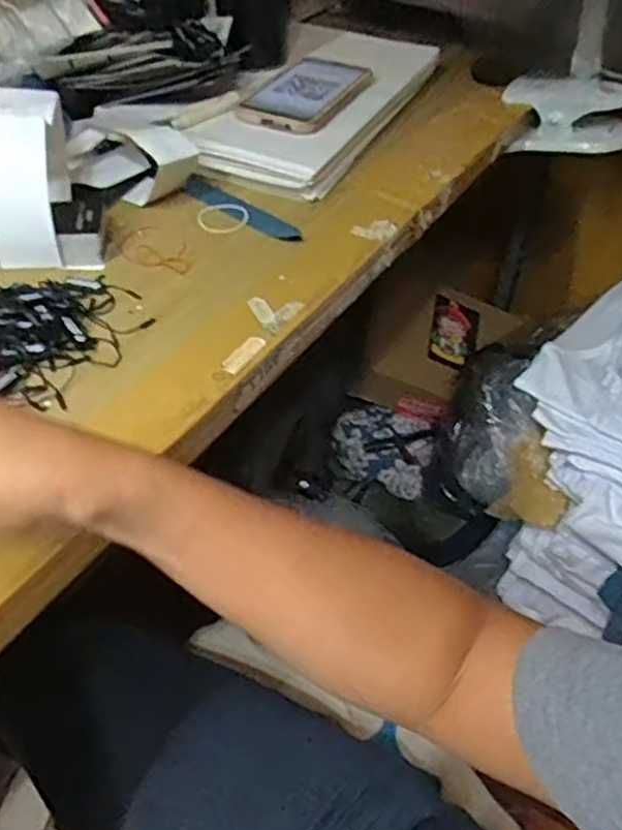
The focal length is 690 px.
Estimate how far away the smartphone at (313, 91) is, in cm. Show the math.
Edges: (237, 114), (372, 73)
Actual size across the view: about 13.3 cm
Apparent size = sqrt((372 - 237)^2 + (114 - 73)^2) = 141 px
Distance = focal length * actual size / apparent size = 690 * 13.3 / 141 = 65.1 cm
